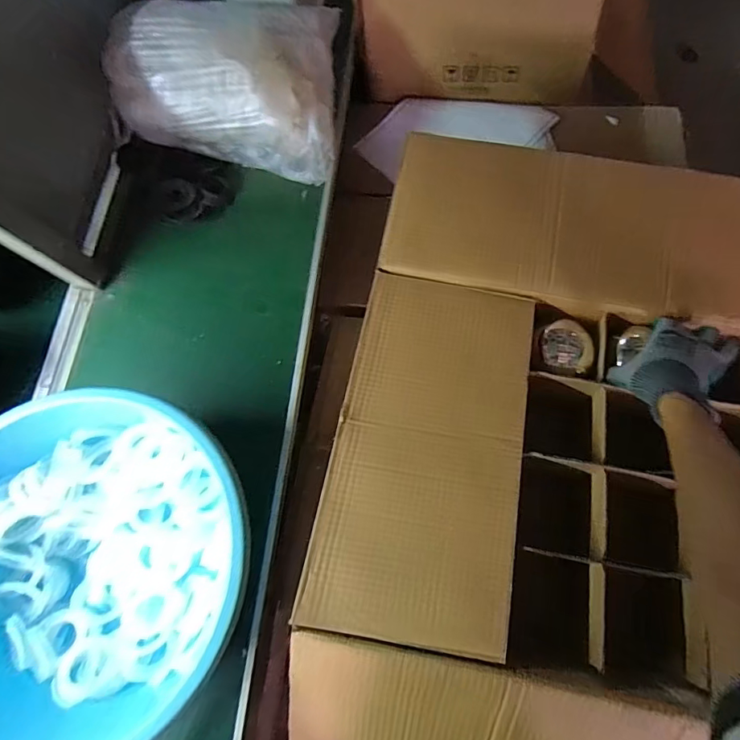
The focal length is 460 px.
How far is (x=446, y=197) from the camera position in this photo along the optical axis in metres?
0.653

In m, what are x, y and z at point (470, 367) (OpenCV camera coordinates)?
(0.135, -0.005, 0.580)

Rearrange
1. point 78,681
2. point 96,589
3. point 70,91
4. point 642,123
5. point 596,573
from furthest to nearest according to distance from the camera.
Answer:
1. point 642,123
2. point 70,91
3. point 96,589
4. point 78,681
5. point 596,573

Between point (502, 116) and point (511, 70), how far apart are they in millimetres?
83

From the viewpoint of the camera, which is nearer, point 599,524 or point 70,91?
point 599,524

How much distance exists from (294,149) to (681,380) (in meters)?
0.646

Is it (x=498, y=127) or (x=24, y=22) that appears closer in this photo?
(x=24, y=22)

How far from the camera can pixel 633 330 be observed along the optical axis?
61.4 centimetres

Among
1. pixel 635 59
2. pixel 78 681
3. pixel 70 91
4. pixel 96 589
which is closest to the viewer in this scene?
pixel 78 681

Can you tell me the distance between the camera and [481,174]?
0.655 meters

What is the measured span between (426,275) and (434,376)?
0.147m

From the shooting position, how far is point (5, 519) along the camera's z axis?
1.947 feet

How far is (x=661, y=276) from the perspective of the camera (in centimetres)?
57.6

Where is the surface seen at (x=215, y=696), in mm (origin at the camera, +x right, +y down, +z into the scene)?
(-178, 388, 585)

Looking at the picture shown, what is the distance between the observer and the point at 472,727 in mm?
489

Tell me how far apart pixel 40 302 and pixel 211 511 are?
50.8cm

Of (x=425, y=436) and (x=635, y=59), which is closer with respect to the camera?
(x=425, y=436)

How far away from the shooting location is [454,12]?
0.816 m

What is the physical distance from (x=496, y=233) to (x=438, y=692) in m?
0.565

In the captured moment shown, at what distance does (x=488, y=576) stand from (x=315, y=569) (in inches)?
7.28

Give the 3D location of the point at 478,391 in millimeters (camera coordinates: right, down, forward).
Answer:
(143, 26, 568)

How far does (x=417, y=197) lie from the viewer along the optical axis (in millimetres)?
653

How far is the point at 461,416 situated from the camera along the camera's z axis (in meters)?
0.559
